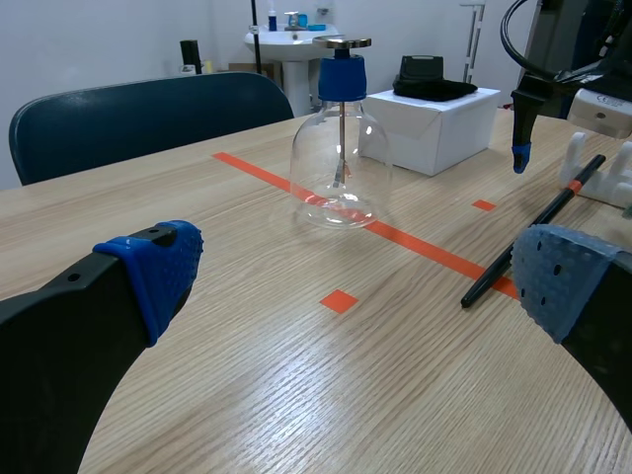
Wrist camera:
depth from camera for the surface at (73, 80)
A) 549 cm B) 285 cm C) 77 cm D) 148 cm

D) 148 cm

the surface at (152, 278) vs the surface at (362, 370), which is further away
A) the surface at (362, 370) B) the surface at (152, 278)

A) the surface at (362, 370)

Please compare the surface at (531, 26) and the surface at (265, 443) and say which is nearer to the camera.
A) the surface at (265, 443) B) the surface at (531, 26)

A) the surface at (265, 443)

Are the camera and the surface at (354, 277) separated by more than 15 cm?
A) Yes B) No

A) Yes

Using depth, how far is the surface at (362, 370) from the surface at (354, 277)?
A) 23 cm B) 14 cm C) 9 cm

C) 9 cm

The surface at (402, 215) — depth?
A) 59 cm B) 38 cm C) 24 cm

B) 38 cm

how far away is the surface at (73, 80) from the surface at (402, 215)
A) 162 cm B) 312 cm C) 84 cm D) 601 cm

A) 162 cm

